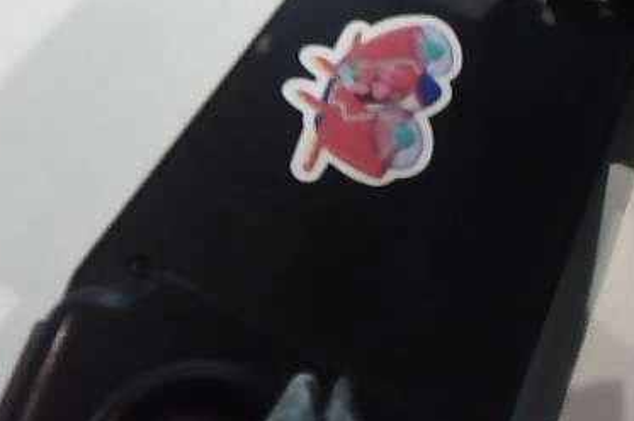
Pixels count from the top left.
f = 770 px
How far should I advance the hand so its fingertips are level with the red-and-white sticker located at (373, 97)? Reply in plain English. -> The gripper's remaining advance to be level with the red-and-white sticker located at (373, 97) is 77mm.
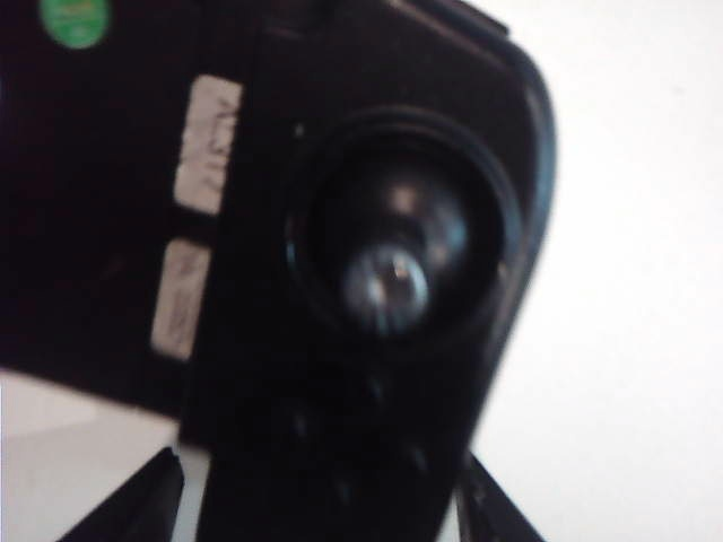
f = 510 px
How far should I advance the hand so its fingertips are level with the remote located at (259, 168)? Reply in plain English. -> The gripper's remaining advance to be level with the remote located at (259, 168) is 9mm.
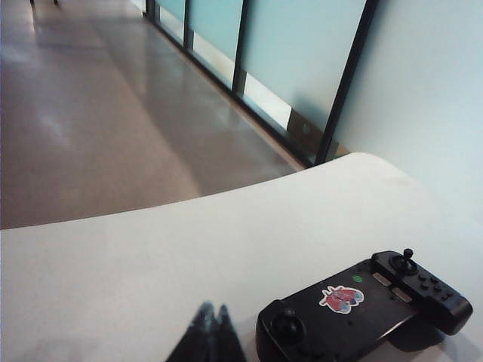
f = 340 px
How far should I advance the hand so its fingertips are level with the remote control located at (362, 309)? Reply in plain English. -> The gripper's remaining advance to be level with the remote control located at (362, 309) is 173mm.
